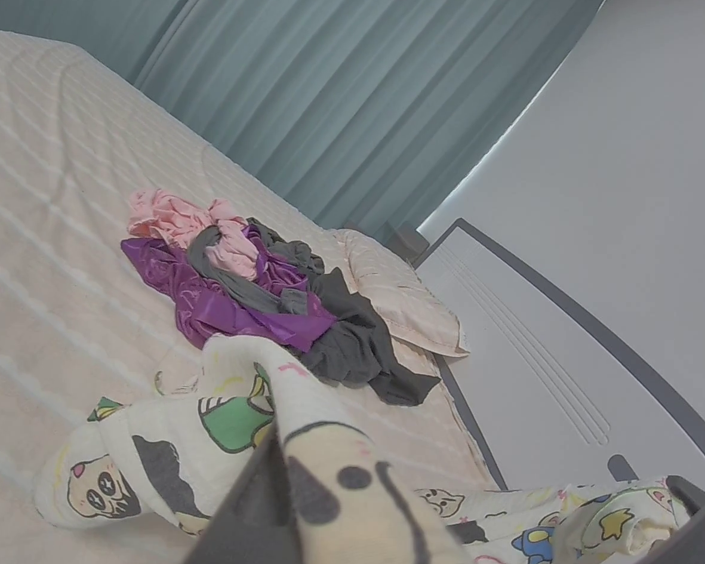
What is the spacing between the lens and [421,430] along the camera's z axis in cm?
67.1

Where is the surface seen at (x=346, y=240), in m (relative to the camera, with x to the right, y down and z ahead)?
(-0.025, -0.176, 1.320)

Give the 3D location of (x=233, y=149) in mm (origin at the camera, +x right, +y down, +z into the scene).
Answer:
(-622, -694, 1450)

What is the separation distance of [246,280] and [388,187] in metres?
1.412

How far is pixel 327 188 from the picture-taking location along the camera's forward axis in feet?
5.356

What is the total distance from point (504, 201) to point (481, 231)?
0.175 meters

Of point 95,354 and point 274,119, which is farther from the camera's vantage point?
point 274,119

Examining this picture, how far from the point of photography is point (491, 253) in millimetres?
1178

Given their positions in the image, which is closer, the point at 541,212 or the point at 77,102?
the point at 77,102

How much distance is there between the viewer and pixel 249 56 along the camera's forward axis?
123.7cm

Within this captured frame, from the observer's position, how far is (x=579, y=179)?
1.004 meters

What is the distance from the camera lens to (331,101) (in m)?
1.407

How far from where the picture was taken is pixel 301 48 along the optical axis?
125.4 centimetres

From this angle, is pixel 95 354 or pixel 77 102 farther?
pixel 77 102

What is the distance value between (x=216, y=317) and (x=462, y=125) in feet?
5.531

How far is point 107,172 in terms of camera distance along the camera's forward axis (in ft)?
1.569

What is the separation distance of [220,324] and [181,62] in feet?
5.179

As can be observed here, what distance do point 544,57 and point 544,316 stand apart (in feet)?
5.206

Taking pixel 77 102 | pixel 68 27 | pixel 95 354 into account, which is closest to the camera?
pixel 95 354

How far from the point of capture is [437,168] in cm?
166.7

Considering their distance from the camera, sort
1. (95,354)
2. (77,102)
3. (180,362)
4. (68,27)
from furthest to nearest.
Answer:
1. (68,27)
2. (77,102)
3. (180,362)
4. (95,354)

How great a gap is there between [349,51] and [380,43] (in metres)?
0.166

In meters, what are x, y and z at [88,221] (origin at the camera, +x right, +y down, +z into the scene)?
(-0.405, -0.084, 0.365)
